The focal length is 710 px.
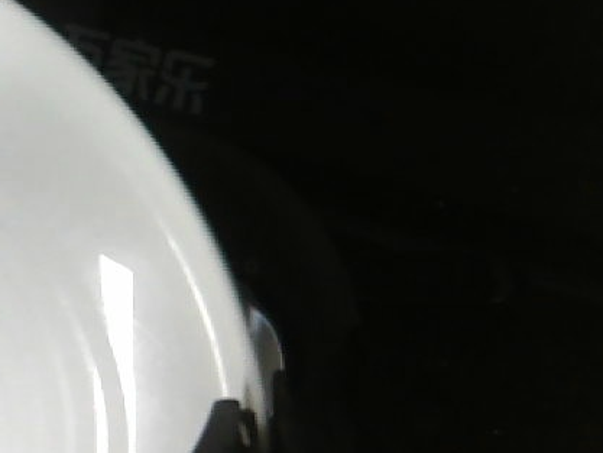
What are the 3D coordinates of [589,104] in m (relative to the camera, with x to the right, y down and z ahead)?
(0.065, -0.027, 0.170)

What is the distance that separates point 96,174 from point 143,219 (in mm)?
12

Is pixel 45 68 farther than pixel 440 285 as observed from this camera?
No

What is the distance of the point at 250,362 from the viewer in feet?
0.383

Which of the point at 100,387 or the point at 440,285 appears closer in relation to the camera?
the point at 100,387

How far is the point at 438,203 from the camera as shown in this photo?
0.173 metres

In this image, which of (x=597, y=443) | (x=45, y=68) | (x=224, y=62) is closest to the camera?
(x=45, y=68)

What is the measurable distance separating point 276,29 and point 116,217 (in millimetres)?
78

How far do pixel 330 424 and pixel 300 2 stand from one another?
10.5 centimetres

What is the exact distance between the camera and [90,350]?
12.9 centimetres

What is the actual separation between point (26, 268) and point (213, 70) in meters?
0.078

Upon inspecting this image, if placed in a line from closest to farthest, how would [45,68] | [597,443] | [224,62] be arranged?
[45,68] < [597,443] < [224,62]

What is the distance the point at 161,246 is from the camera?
12.5cm

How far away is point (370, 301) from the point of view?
0.569 ft

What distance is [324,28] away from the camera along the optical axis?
0.593 ft

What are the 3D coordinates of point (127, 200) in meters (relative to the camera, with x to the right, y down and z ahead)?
(-0.031, -0.005, 0.127)

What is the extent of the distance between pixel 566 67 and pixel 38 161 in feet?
0.391

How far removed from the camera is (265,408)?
104 mm

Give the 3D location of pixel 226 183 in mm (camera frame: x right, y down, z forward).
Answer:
(-19, -11, 182)

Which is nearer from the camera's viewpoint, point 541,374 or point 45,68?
point 45,68

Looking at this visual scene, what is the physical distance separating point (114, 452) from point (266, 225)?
71mm

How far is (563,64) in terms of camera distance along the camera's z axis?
171mm

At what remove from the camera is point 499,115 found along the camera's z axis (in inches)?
6.80
